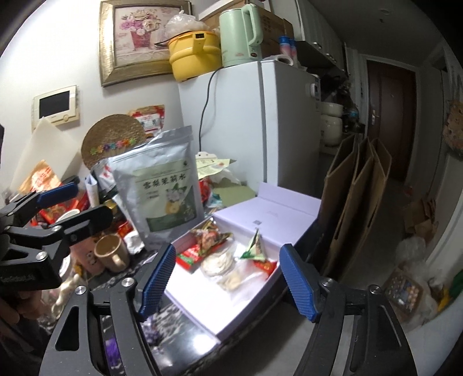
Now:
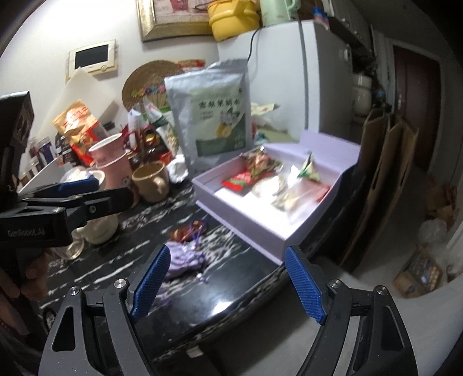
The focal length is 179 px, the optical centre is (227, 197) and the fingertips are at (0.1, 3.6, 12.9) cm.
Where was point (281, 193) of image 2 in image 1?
[226, 273]
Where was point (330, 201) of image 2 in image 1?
[276, 277]
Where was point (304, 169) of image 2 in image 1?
[248, 250]
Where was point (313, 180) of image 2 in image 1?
[258, 261]
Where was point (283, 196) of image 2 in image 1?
[227, 278]
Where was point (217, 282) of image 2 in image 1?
[170, 353]
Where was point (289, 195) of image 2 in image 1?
[233, 278]
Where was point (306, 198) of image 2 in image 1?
[249, 281]
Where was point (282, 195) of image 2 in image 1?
[227, 276]
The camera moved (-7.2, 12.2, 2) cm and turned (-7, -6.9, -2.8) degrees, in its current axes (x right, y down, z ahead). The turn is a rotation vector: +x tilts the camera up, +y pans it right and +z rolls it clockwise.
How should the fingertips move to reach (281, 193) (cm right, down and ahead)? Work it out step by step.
Same point in image 1: (226, 273)
Lens distortion: too large to triangulate
Depth ≈ 34.5 cm
Right of the camera ≈ 10.6 cm
Down from the camera ≈ -0.9 cm
From the fingertips = (right, down, depth) - fingertips = (10.6, -0.9, 34.5) - (0.1, 3.6, 12.9) = (10.5, -4.5, 21.6) cm
Between the fingers? no
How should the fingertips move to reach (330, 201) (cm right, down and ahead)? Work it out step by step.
Same point in image 1: (276, 277)
Lens distortion: too large to triangulate
Depth ≈ 30.6 cm
Right of the camera ≈ 19.8 cm
Down from the camera ≈ 0.7 cm
From the fingertips = (right, down, depth) - fingertips = (19.8, 0.7, 30.6) - (0.1, 3.6, 12.9) = (19.7, -2.9, 17.7) cm
Between the fingers? no
